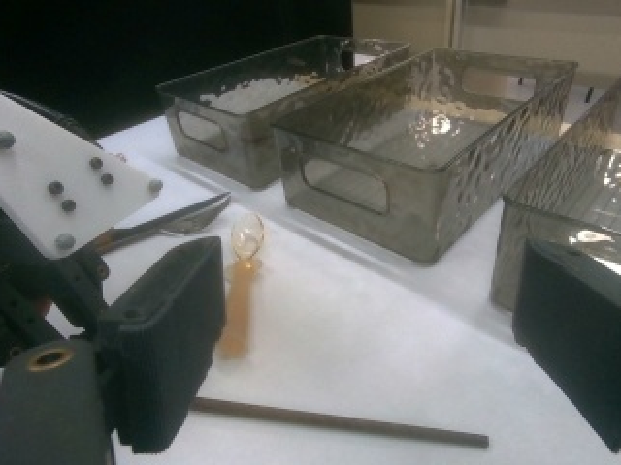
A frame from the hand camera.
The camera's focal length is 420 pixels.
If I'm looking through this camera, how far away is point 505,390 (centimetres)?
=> I'd estimate 21.2 cm.
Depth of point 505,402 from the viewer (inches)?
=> I'd say 8.1 in.
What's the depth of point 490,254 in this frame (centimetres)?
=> 29.6 cm or so.
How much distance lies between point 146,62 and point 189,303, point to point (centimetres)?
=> Close to 72.1 cm.
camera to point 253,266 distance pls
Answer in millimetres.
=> 309 mm.
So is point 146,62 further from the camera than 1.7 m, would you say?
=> no
